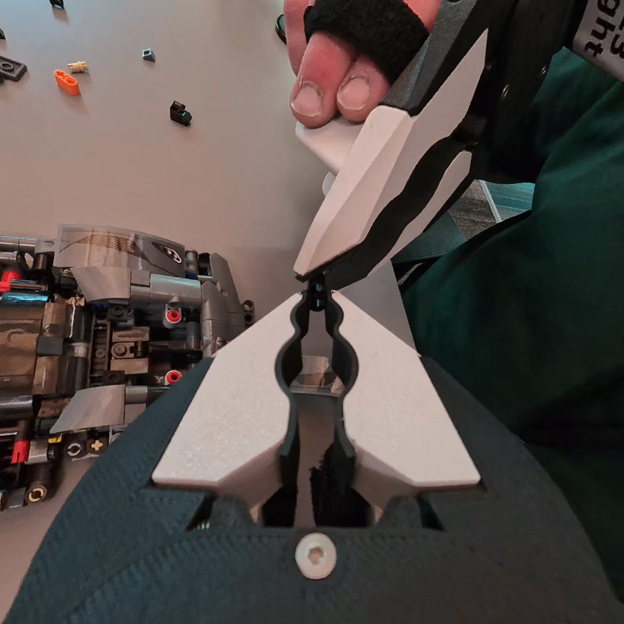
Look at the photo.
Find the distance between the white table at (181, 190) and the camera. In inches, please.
9.6 in.

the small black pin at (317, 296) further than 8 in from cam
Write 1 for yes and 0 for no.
0

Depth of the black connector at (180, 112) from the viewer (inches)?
10.5 in.

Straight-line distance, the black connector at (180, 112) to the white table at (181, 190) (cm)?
7.1 cm.

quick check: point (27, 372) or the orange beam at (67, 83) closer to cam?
Point (27, 372).

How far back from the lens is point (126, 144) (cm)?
24.5 cm.

